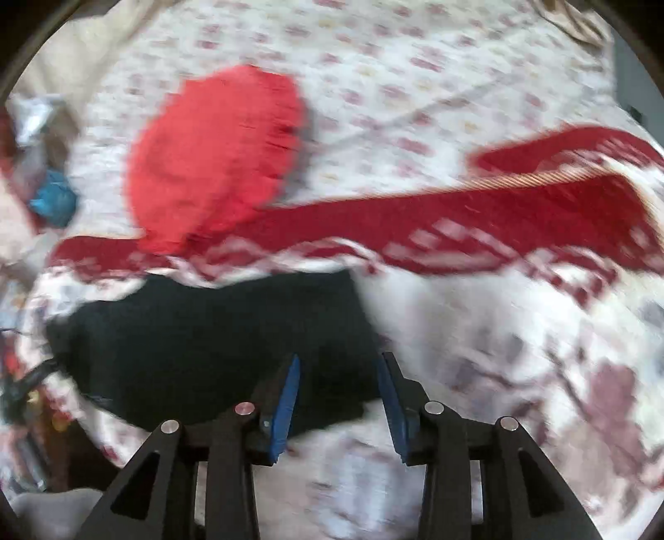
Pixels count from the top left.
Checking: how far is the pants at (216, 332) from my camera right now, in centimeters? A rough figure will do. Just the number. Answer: 22
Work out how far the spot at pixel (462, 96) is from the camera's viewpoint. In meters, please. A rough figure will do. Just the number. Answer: 0.28
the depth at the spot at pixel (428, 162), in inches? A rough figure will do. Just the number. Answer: 14
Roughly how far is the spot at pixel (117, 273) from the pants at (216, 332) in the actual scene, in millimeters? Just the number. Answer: 361
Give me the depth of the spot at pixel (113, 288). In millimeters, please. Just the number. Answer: 347
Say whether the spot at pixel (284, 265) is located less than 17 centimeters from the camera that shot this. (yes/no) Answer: No
